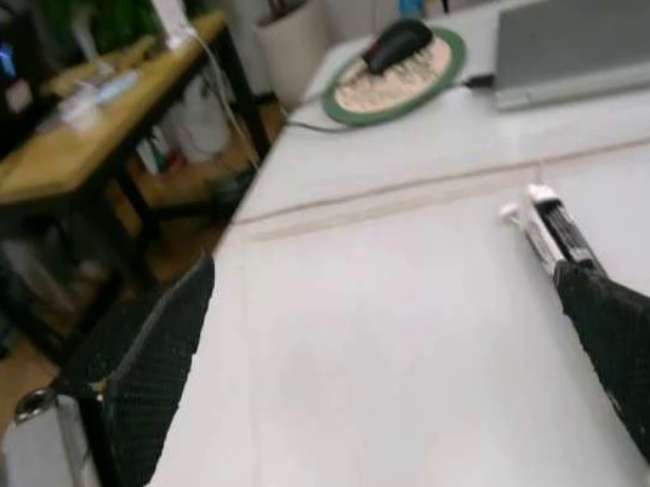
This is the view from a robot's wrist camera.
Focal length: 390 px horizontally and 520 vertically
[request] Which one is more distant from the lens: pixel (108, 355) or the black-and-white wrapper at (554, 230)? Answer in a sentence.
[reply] Of pixel (108, 355) and the black-and-white wrapper at (554, 230), the camera is farther from the black-and-white wrapper at (554, 230).
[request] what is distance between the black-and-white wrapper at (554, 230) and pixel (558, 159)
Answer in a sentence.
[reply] Pixel (558, 159) lies at a distance from the black-and-white wrapper at (554, 230) of about 10.5 cm.
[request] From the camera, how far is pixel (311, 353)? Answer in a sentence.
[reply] Pixel (311, 353) lies at roughly 32.6 cm from the camera.
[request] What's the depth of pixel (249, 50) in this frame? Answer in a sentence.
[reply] From where the picture was taken, pixel (249, 50) is about 273.4 cm away.
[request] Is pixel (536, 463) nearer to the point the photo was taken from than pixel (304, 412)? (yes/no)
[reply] yes
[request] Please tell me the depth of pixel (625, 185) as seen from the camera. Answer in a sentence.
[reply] From where the picture was taken, pixel (625, 185) is about 30.6 cm away.
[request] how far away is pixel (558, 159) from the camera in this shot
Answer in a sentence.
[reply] In camera coordinates, pixel (558, 159) has a depth of 35.1 cm.
